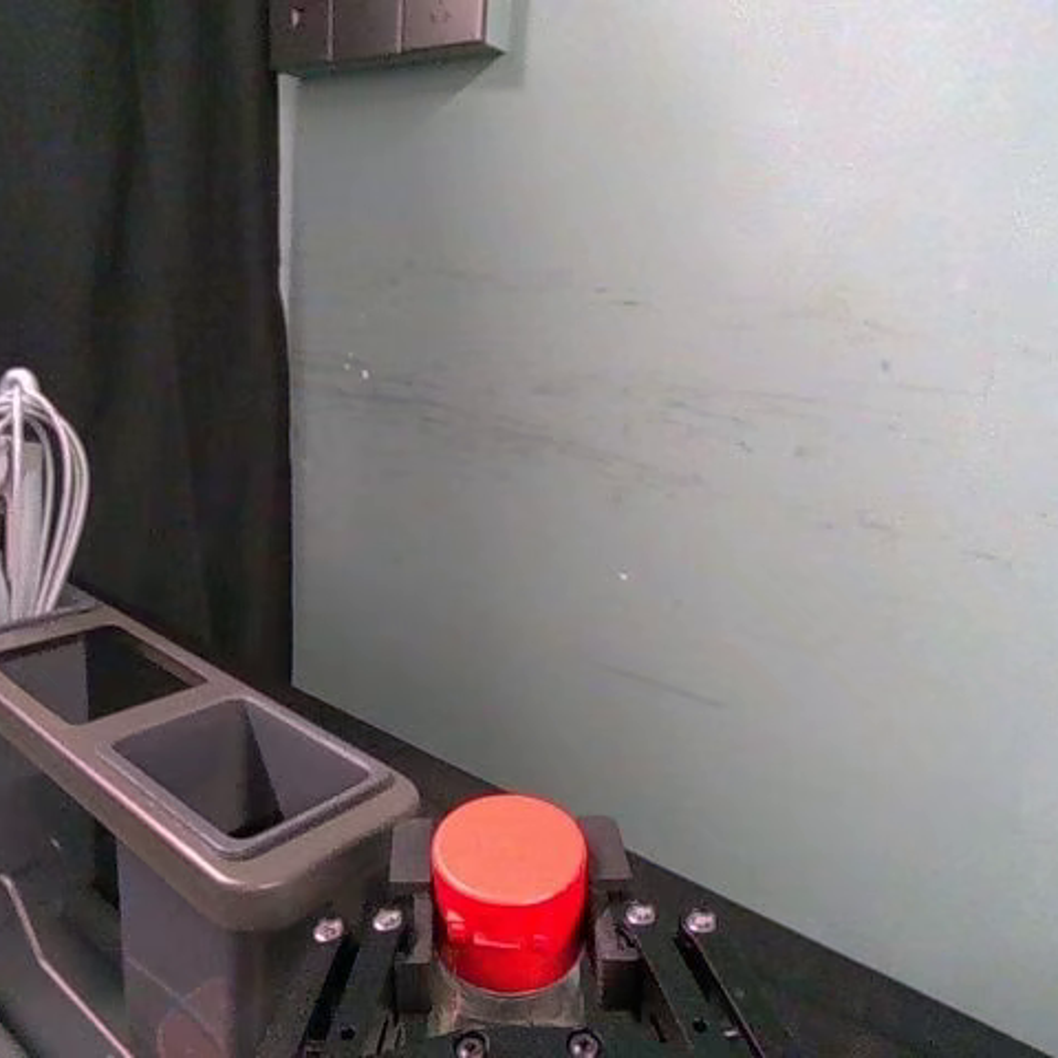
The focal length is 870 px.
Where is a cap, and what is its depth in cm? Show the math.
Position in the image: (508, 854)
Edge pixels: (509, 796), (509, 992)
Span in pixels = 992 − 796 = 196 px
Real span ≈ 2.9 cm
Depth = focal length × real span / span in pixels = 870 × 2.9 / 196 = 12.9 cm
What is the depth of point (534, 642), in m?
0.863
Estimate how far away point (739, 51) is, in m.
0.623
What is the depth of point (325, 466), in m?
0.989
